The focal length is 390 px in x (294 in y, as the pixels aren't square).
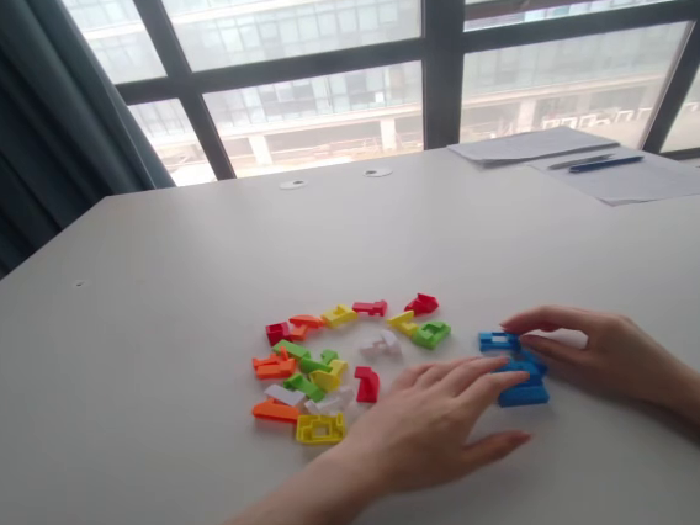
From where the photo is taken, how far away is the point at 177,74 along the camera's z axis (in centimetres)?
119.9

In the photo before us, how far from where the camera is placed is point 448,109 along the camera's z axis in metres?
1.33

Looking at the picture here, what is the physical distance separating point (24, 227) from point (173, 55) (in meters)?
0.83

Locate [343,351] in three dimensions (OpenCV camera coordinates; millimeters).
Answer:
(-6, 122, 386)

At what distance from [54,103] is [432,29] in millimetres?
1085

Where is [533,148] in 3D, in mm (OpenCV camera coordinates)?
(405, -330, 897)

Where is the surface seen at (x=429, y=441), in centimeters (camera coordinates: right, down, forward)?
(5.2, 15.5, 24.2)

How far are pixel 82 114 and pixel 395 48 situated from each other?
94.0cm

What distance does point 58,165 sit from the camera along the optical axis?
1130 millimetres

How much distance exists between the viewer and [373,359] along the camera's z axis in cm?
37.0

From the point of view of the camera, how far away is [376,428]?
0.26 m

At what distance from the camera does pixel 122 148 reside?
3.706 ft

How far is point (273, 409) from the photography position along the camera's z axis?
31.1 cm

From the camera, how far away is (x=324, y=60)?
1260 mm

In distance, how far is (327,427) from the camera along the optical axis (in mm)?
298

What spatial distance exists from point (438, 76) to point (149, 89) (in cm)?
88.6
